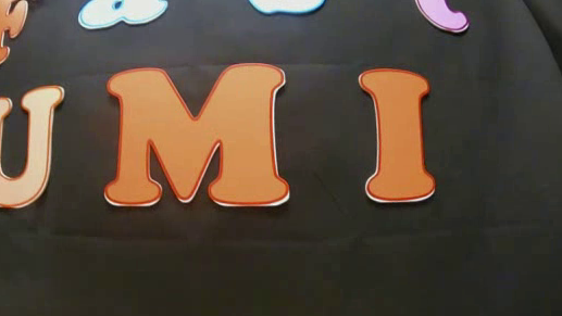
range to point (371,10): 675 mm.
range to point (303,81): 621 mm.
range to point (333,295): 576 mm.
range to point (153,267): 558 mm.
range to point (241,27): 640 mm.
